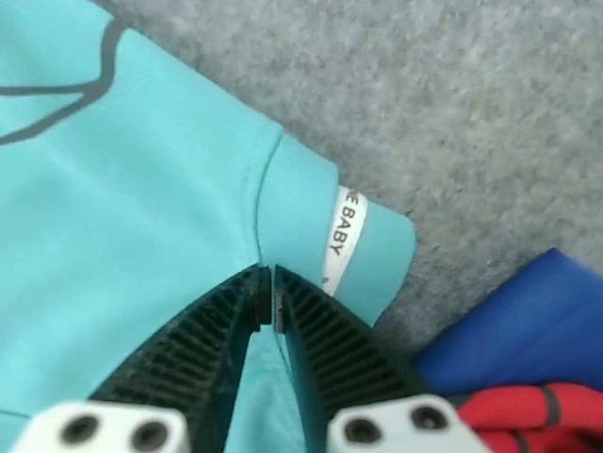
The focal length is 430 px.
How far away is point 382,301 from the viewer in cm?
13.3

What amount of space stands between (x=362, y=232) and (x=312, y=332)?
0.037 meters

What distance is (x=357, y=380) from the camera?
8.7 cm

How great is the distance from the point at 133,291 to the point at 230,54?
0.255ft

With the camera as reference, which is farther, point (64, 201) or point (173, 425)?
point (64, 201)

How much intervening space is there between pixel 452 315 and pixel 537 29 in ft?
0.305

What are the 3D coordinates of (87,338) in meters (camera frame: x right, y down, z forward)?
(-0.068, 0.037, 0.140)

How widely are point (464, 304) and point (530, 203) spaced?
0.040 m

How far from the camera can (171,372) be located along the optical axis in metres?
0.089

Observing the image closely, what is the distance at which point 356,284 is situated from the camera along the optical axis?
5.16 inches

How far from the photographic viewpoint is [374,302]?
133 millimetres

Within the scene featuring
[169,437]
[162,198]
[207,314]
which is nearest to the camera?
[169,437]

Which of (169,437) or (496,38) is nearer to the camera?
(169,437)

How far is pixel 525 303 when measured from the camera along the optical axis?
0.132 meters

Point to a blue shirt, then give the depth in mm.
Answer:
(528,312), 131 mm

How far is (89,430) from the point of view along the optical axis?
0.073 m

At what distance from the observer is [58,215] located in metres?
0.129

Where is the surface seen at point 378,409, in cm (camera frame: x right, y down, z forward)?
(1.5, 3.3, 7.7)
